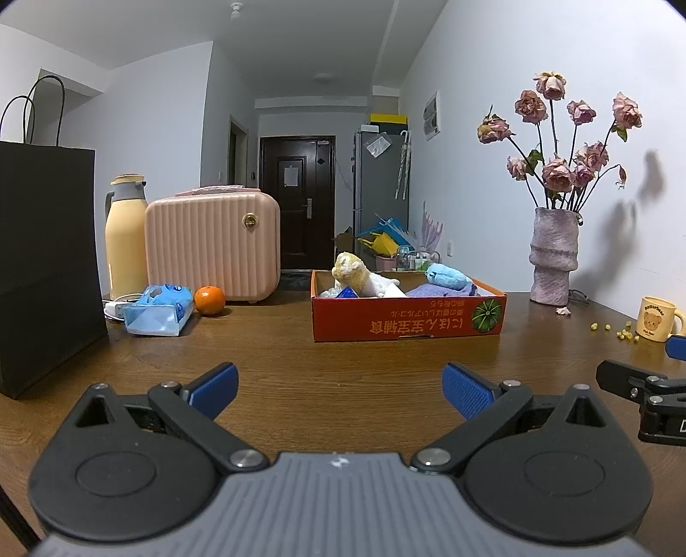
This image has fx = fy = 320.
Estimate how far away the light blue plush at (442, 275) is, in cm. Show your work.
Physical size ≈ 8.7 cm
Edges: (425, 270), (470, 283)
Size in pixels = sqrt((470 - 425)^2 + (283 - 270)^2) = 47 px
Depth = focal length * physical size / size in pixels = 320 * 8.7 / 47 = 59.2 cm
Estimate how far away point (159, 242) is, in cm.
62.6
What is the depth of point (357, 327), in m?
0.49
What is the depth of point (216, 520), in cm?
4.0
